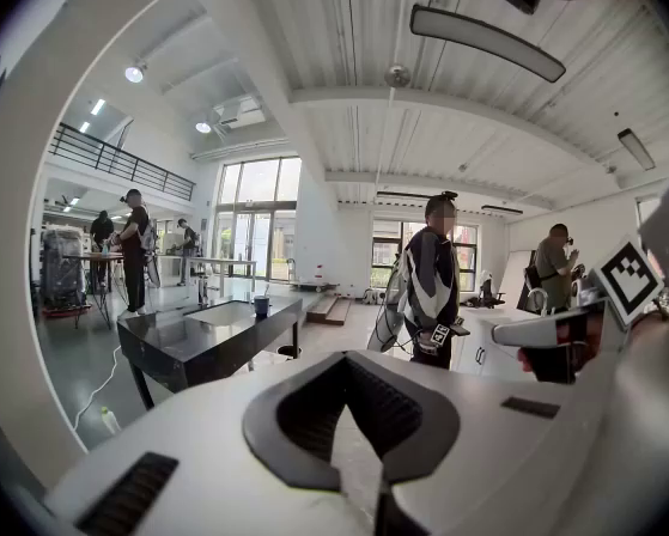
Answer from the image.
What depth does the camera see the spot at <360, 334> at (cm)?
243.2 centimetres

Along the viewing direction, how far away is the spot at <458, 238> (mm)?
4178 millimetres

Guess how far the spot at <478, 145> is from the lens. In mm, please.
1616 millimetres

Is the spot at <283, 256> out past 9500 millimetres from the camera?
No

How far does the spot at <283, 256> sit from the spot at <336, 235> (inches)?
65.2 inches

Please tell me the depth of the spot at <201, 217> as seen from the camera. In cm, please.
481.4 centimetres

